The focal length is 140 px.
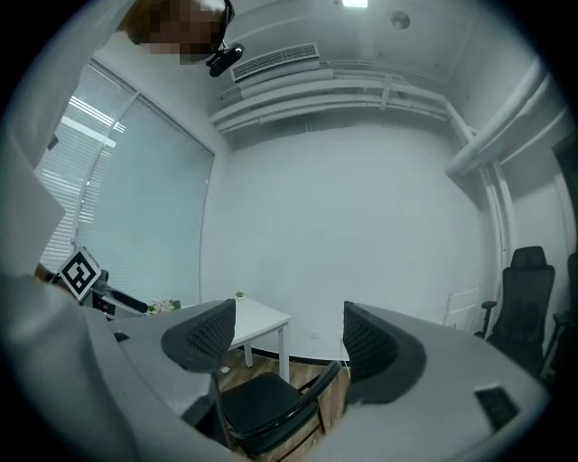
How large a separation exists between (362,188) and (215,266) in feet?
5.909

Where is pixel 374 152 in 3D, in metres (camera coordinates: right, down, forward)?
(0.938, -0.908, 1.215)

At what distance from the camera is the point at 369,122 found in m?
1.274

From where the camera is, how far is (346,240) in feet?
3.875

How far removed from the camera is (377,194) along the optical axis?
3.793 ft

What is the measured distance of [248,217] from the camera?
4.879 ft

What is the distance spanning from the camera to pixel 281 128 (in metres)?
1.592

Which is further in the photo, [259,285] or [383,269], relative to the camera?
[259,285]

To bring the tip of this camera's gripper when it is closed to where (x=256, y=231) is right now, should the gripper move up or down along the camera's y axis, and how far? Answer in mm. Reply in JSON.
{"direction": "up", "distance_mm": 97}

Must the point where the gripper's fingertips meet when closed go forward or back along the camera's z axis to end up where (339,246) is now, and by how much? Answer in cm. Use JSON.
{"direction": "forward", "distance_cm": 108.3}

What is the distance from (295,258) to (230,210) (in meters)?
0.980

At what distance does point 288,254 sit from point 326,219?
495 mm

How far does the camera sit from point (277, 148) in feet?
5.064

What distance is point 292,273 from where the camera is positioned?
1267 mm

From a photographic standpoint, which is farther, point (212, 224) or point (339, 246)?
point (212, 224)

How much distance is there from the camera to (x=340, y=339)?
104.9 centimetres

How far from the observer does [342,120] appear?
4.503ft

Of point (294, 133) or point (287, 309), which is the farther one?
point (294, 133)

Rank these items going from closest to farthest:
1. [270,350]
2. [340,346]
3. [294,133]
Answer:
[340,346] → [270,350] → [294,133]

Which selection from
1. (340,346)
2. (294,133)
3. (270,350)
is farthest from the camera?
(294,133)

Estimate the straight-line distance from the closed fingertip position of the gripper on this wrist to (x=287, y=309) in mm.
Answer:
1303

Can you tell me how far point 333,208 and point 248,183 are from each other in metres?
1.042

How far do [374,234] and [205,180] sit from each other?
1.833 metres

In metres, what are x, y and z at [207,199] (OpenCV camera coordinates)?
(-0.911, -0.400, 1.367)

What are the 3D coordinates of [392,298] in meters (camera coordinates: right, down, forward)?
(0.930, 0.563, 0.986)

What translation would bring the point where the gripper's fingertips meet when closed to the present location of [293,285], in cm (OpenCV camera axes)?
(5.7, 42.1, 113.9)

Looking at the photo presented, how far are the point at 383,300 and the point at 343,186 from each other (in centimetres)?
113.6
